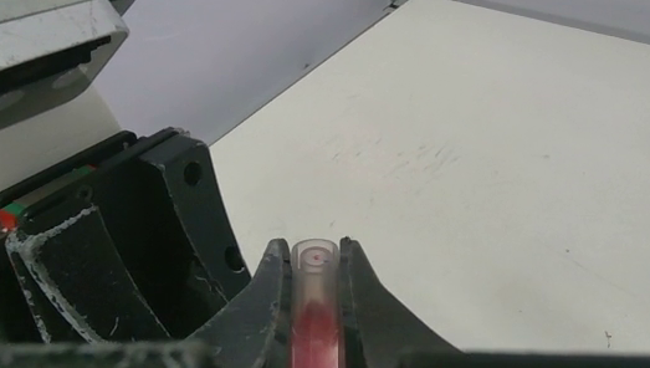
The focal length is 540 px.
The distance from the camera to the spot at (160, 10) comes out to 67 centimetres.
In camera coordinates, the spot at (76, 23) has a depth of 12 centimetres.
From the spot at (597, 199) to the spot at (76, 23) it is 41 centimetres.
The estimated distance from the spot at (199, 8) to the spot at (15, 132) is 60 centimetres.
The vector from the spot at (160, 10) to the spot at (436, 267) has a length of 47 centimetres.
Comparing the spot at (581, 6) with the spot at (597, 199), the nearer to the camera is the spot at (597, 199).
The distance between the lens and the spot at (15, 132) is 14 centimetres.
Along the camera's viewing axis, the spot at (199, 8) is 69 centimetres out.
